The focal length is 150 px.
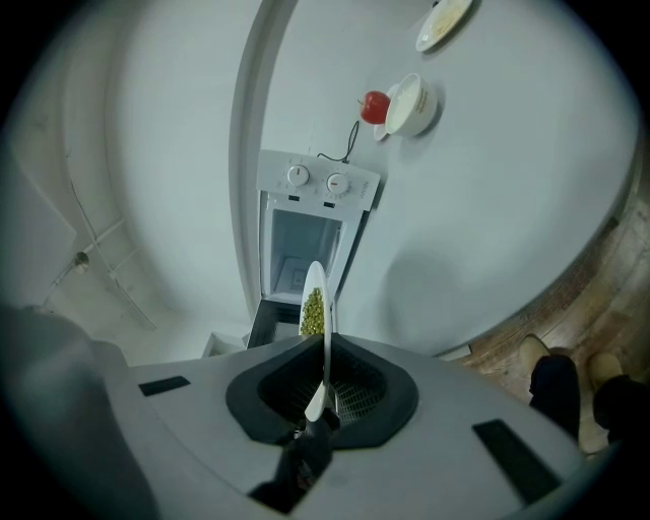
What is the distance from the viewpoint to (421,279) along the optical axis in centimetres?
16.7

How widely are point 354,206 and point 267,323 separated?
1.290ft

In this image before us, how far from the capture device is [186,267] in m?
1.334

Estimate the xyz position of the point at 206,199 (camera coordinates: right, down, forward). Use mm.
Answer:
(-881, -444, 934)

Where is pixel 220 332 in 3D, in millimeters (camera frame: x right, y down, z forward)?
(-1566, 1101, 1920)

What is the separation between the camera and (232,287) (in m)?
1.532

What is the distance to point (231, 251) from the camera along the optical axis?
1234mm

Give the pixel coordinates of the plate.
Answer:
(317, 306)

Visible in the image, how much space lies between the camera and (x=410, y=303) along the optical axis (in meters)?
0.179

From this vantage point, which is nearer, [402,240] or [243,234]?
[402,240]

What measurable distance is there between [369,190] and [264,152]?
0.217m

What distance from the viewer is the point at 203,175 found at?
82.4 cm

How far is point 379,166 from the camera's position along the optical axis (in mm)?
332

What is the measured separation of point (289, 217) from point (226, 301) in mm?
1679

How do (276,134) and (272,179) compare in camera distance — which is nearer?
(272,179)

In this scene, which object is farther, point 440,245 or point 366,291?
point 366,291

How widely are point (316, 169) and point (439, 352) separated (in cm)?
32.8

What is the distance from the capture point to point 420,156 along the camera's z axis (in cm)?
18.3
